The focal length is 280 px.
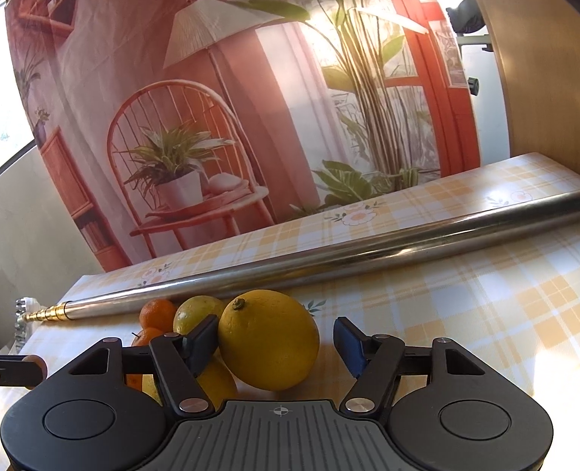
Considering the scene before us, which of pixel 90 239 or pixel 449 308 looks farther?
pixel 90 239

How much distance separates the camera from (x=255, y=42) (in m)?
0.478

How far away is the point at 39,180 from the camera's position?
0.867m

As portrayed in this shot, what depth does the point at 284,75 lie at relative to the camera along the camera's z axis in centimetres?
51.3

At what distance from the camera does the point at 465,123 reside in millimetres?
474

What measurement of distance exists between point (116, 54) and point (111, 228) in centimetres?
54.7

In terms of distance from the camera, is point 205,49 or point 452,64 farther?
point 205,49

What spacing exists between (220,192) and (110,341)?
627 mm

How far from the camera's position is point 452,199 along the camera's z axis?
274 millimetres

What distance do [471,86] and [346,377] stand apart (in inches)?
31.84

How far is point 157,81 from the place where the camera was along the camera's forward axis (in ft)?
1.779

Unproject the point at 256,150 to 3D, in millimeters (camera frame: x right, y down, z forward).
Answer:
(-74, -191, 615)

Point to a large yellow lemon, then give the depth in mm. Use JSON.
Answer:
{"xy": [268, 337], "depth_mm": 115}

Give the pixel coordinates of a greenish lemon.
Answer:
(196, 313)

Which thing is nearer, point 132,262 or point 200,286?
point 200,286

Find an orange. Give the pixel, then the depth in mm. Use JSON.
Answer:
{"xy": [158, 313], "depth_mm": 225}

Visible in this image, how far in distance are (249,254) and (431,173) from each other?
0.440 m

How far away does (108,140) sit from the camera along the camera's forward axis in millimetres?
638

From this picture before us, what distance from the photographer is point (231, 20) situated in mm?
455

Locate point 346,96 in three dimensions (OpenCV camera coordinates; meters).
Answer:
(0.114, -0.280, 0.513)
